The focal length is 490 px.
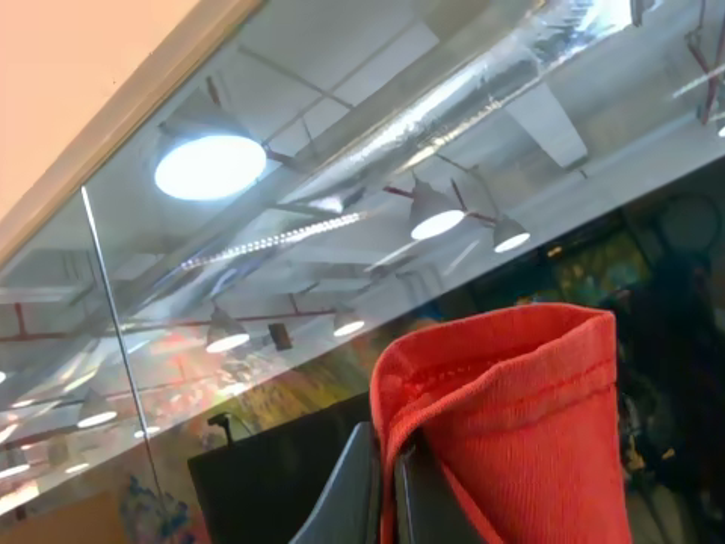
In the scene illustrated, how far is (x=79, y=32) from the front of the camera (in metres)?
0.886

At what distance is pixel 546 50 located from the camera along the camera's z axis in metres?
1.977

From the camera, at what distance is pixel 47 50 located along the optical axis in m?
0.950

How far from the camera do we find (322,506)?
0.063m

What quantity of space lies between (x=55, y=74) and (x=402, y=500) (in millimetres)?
1107

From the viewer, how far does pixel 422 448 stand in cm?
8.1

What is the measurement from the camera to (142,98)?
2.686 ft

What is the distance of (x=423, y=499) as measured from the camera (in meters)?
0.064

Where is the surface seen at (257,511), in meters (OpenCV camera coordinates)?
(-0.186, 0.426, 0.881)

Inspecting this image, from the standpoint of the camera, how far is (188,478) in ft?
2.930

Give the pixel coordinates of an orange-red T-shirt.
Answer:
(515, 423)

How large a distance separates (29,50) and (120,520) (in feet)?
2.898

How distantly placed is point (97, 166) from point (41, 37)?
10.90 inches

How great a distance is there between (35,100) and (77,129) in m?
0.175

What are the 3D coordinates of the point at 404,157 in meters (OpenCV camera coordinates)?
(0.200, -0.542, 2.327)
